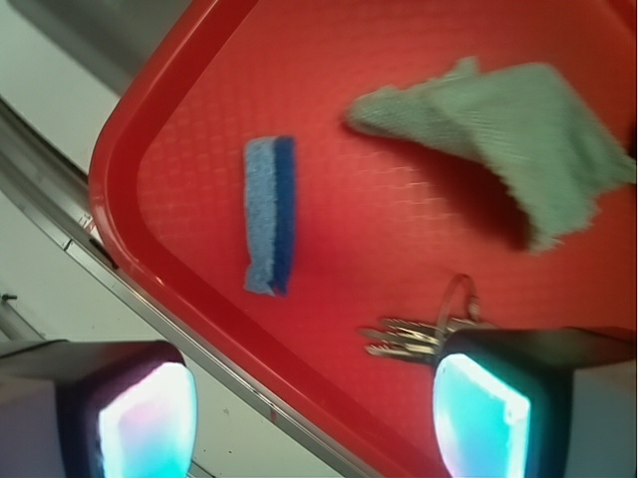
Question: Let me know the depth of point (527, 262).
Answer: 174 mm

Question: How far is point (620, 220) from me, looking through this camera?
Answer: 168 mm

Question: Point (32, 21) and point (388, 78): distance?
Answer: 211 mm

Question: I need to know: is point (388, 78) over 200 mm from the camera?
Answer: Nope

